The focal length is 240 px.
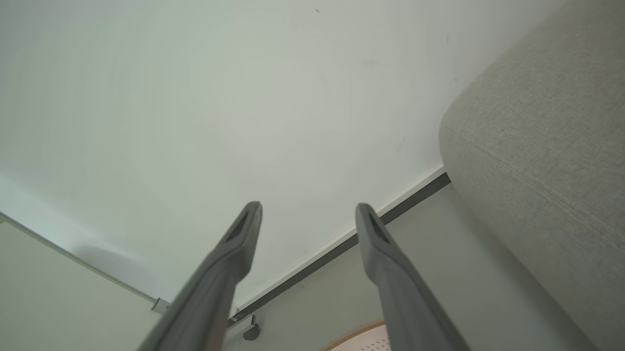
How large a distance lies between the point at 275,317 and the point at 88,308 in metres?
0.60

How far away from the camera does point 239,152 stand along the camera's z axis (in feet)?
2.22

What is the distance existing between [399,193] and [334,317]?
1.423 feet

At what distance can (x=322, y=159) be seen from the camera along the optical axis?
685mm

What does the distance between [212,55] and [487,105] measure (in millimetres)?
563

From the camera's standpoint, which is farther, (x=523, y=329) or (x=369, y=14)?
(x=369, y=14)

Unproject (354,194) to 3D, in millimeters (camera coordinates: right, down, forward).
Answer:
(132, 2, 747)

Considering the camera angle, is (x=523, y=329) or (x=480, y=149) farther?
(x=523, y=329)

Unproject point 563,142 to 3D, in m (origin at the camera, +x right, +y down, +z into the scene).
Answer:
(0.230, -0.047, 0.205)

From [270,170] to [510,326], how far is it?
0.65 metres

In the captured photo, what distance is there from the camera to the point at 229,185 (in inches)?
28.89

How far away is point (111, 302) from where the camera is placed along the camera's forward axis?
2.467 feet

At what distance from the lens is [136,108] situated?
0.61m

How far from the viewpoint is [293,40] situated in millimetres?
533

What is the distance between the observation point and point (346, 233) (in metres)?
0.82

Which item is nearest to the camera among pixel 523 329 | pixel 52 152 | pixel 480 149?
pixel 480 149

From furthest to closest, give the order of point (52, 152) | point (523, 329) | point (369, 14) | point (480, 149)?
point (52, 152), point (369, 14), point (523, 329), point (480, 149)

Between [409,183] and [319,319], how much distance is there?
51.8 cm

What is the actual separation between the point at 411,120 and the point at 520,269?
1.359ft

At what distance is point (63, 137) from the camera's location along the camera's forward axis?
25.42 inches

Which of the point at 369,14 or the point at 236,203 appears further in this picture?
the point at 236,203

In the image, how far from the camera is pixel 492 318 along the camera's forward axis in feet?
1.45

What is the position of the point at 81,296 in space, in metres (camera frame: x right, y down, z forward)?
(-0.712, 0.317, 0.700)
